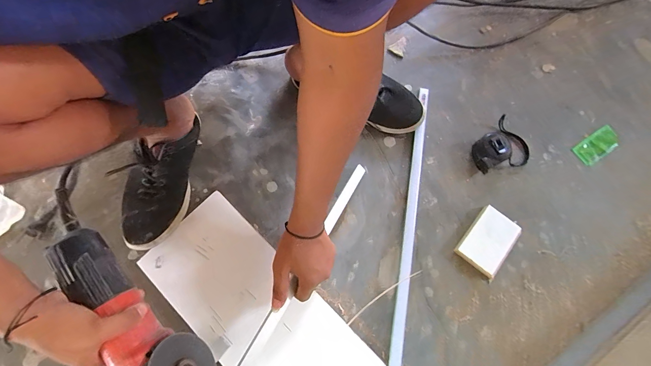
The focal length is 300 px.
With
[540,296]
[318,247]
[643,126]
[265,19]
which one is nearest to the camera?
[265,19]

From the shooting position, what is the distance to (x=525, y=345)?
465 mm

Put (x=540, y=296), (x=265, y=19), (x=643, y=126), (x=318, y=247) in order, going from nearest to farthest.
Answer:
1. (x=265, y=19)
2. (x=318, y=247)
3. (x=540, y=296)
4. (x=643, y=126)

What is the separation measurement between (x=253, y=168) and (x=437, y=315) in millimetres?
400

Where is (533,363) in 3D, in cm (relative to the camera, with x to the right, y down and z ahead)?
(31.9, 27.7, 45.7)

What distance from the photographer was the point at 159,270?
48.0cm

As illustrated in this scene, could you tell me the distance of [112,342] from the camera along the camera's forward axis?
13.51 inches

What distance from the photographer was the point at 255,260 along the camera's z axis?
491mm

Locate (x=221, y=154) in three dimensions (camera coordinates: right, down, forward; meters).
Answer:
(-0.196, -0.053, 0.561)

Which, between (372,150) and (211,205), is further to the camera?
(372,150)

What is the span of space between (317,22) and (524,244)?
0.49 metres

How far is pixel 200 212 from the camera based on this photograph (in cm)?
50.5

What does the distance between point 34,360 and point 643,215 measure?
39.81 inches

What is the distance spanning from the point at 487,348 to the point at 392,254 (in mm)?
200

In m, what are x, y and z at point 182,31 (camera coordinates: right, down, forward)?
(-0.164, -0.174, 0.342)

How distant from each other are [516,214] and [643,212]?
21.5 centimetres

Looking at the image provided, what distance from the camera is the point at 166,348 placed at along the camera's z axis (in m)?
0.36

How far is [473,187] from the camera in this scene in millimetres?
531

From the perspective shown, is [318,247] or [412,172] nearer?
[318,247]

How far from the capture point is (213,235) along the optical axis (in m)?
0.50

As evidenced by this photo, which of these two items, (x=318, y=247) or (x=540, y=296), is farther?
(x=540, y=296)

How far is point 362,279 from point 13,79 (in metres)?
0.46

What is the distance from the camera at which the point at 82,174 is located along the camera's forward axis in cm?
53.4
